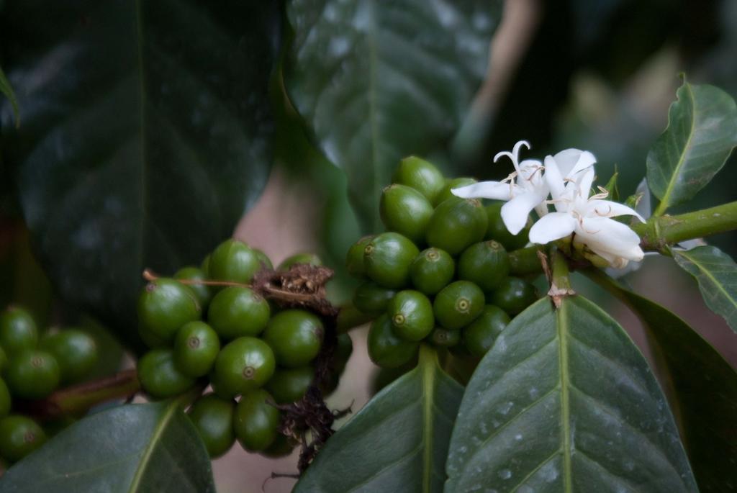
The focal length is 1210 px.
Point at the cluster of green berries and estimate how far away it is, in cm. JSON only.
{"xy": [231, 348], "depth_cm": 26.4}
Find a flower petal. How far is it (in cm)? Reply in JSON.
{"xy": [609, 239], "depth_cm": 25.3}
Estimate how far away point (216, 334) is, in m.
0.271
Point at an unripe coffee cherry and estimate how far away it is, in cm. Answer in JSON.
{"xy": [165, 309], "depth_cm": 26.8}
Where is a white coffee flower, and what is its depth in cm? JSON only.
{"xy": [526, 185], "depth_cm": 26.5}
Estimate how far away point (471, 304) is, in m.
0.254
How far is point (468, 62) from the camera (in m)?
0.352
